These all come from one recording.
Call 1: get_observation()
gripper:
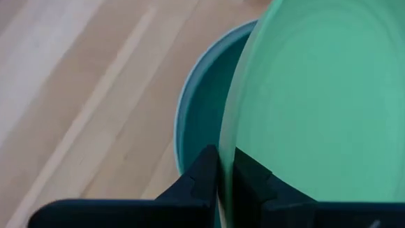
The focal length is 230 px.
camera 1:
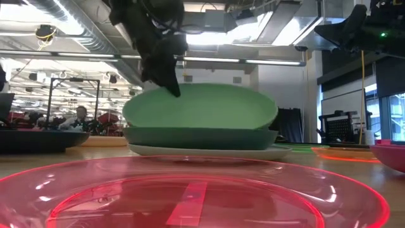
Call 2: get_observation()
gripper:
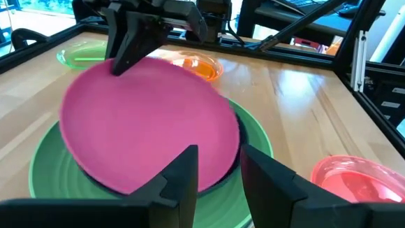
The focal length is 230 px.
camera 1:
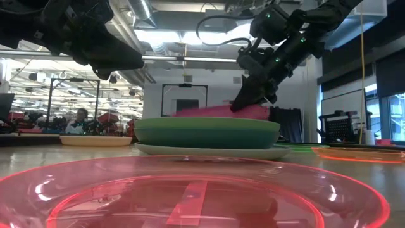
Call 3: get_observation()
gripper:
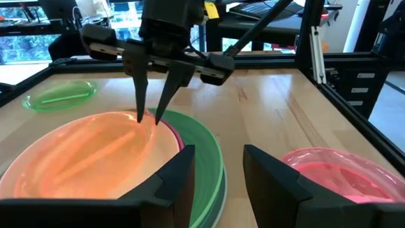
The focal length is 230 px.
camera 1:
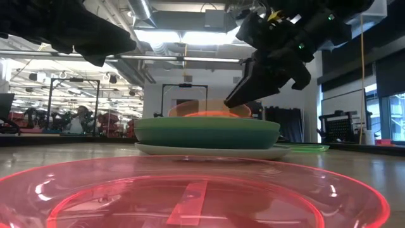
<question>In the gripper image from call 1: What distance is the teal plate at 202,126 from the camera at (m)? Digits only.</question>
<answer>0.186</answer>
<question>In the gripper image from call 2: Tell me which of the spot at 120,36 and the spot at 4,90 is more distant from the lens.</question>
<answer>spot at 4,90</answer>
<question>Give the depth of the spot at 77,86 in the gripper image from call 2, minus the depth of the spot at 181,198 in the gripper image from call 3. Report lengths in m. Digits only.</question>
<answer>0.174</answer>
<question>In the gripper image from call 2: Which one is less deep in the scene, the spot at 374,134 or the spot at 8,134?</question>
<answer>spot at 8,134</answer>
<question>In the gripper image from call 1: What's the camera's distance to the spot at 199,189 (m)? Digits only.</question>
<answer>0.063</answer>
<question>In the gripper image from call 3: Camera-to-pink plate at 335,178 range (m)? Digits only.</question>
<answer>0.293</answer>
